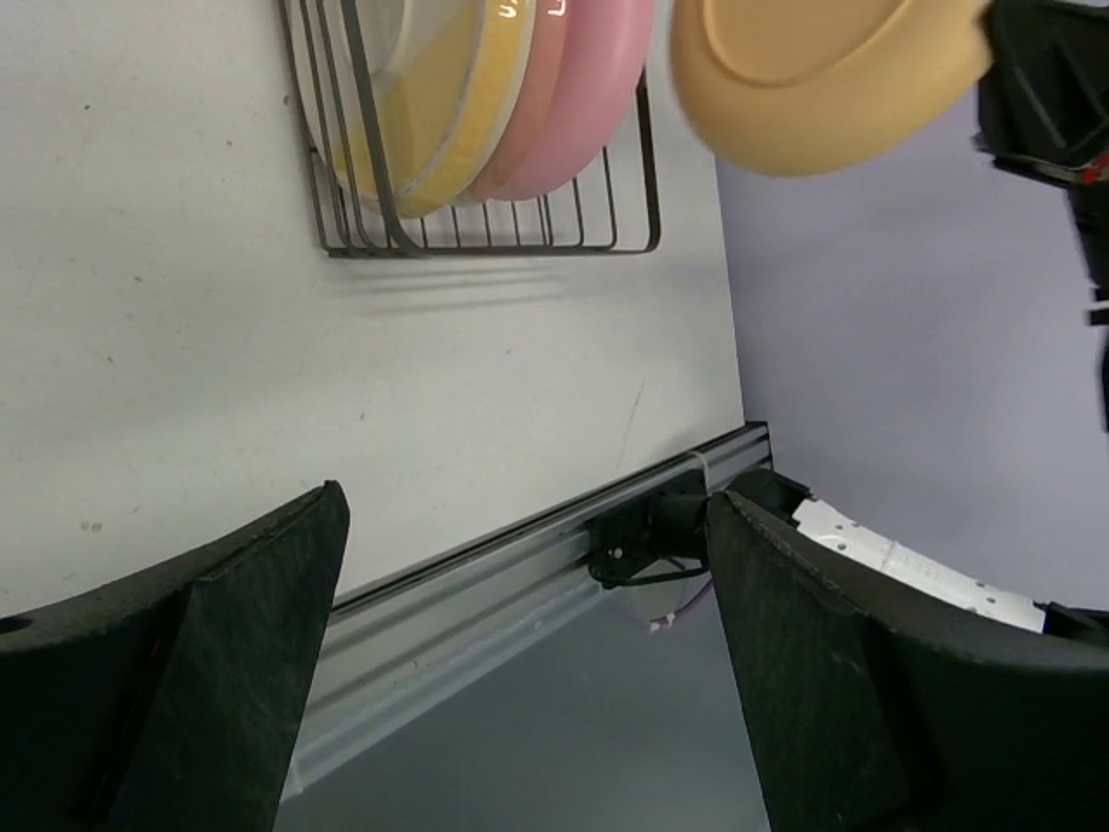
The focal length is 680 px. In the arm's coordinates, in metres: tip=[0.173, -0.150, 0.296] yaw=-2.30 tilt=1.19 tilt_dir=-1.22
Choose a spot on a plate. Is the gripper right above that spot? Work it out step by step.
Plate: at (794, 87)
Going straight down, the gripper lands at: (109, 480)
Gap right in the picture ≈ 0.210 m
Gap up in the picture ≈ 0.199 m
Picture right, in the arm's axes = (cos(yaw), sin(yaw)) = (cos(-2.30), sin(-2.30)) = (-0.666, -0.746)
Picture up, in the arm's axes = (-sin(yaw), cos(yaw)) = (0.746, -0.666)
Move = gap right · picture right + gap up · picture up = 0.210 · (-0.666, -0.746) + 0.199 · (0.746, -0.666) = (0.009, -0.289) m
Target = tip + move = (0.173, -0.150) + (0.009, -0.289) = (0.182, -0.439) m
Length of the move = √(0.009² + (-0.289)²) = 0.289 m
Lined up (within 0.02 m)? 0.289 ≥ 0.02, so no
